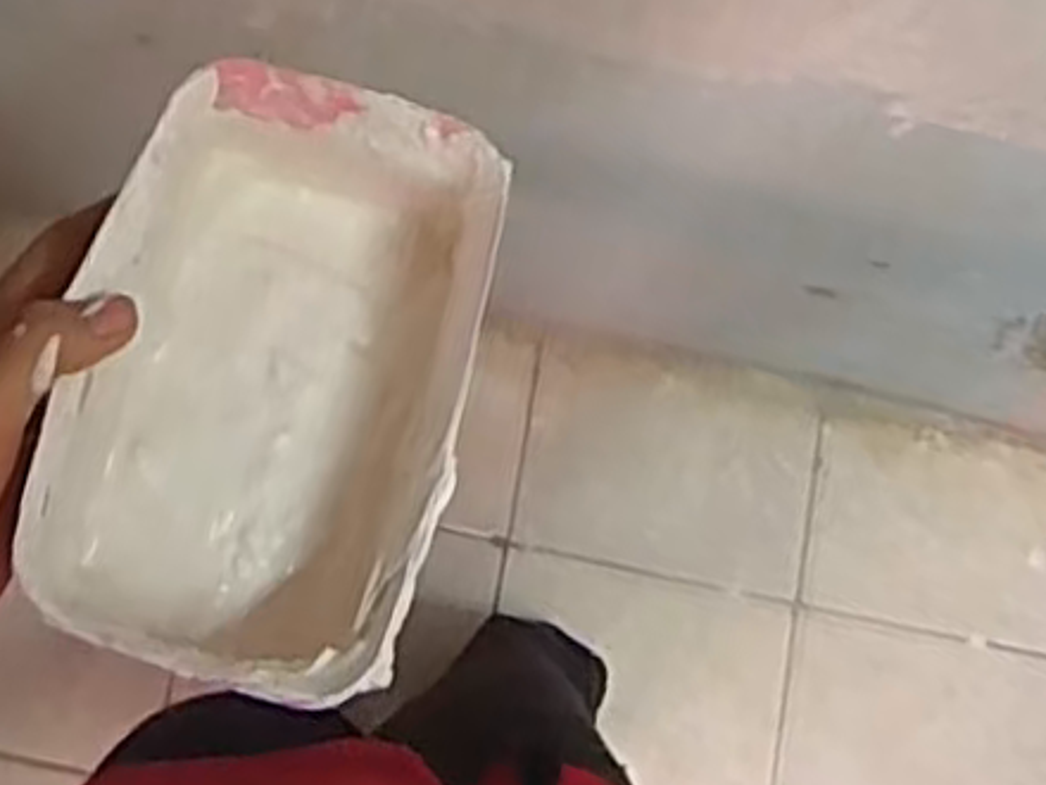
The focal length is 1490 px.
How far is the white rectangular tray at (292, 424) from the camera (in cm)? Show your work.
Edge pixels: (338, 80), (186, 679)
True size ≈ 19.6 cm
Apparent size = √((338 - 186)² + (679 - 80)²) = 618 px
Depth = focal length · true size / apparent size = 1490 · 19.6 / 618 = 47.3 cm
